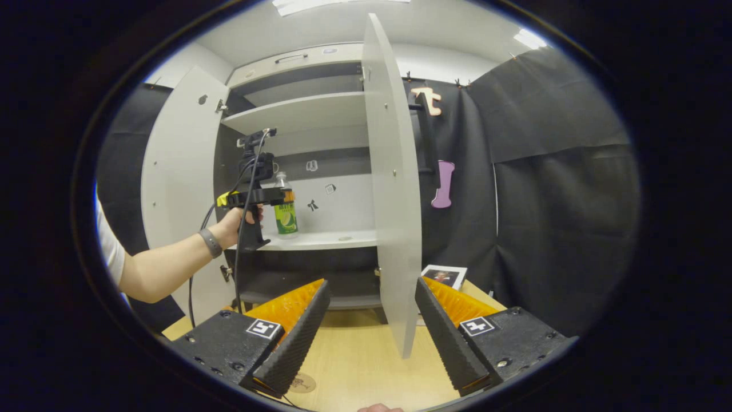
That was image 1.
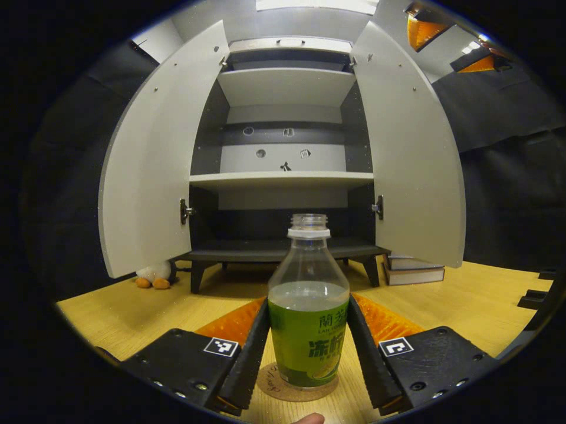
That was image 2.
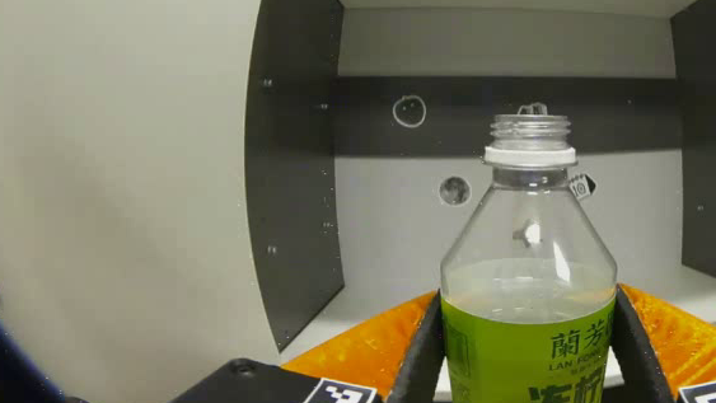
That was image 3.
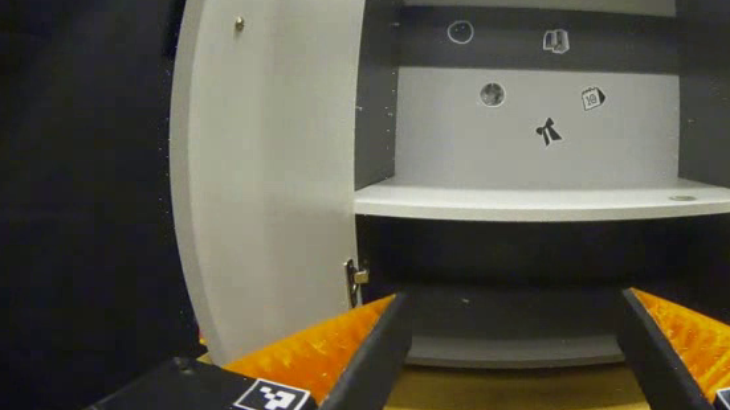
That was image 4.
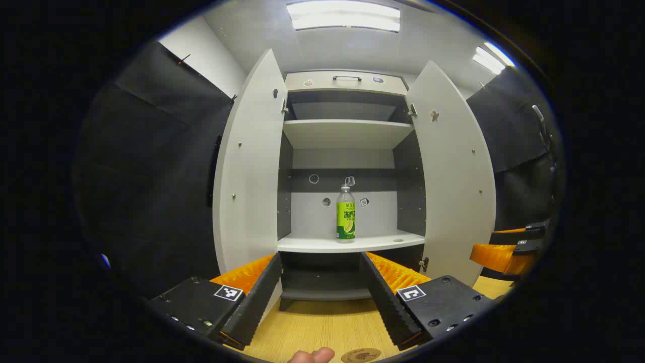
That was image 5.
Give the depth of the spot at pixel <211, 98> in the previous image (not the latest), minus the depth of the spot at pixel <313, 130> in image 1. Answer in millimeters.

-428 mm

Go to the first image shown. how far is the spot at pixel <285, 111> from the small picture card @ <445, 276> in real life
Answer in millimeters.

around 800 mm

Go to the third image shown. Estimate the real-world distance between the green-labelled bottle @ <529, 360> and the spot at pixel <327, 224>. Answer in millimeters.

around 403 mm

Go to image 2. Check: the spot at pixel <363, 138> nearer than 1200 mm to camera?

yes

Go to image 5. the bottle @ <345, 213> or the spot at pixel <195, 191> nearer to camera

the bottle @ <345, 213>

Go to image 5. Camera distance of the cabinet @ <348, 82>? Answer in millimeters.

around 484 mm

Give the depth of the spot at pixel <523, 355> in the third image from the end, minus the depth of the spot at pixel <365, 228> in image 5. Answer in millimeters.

-559 mm

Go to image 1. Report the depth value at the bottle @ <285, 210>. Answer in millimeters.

around 476 mm

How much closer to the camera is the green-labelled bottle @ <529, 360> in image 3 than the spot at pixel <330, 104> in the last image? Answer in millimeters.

468 mm

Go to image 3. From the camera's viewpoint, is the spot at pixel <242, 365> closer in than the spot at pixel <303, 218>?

yes

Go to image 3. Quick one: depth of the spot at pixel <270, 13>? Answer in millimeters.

around 292 mm

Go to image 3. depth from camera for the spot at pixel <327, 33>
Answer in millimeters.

around 441 mm

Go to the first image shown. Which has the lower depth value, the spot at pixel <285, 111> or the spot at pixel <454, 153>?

the spot at pixel <285, 111>

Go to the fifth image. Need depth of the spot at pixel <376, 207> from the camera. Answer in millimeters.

around 669 mm

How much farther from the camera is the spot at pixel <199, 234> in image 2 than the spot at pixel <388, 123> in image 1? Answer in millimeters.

275 mm

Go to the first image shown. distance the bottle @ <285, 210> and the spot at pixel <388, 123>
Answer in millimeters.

around 397 mm

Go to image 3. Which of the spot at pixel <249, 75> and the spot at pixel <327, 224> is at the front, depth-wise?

the spot at pixel <249, 75>

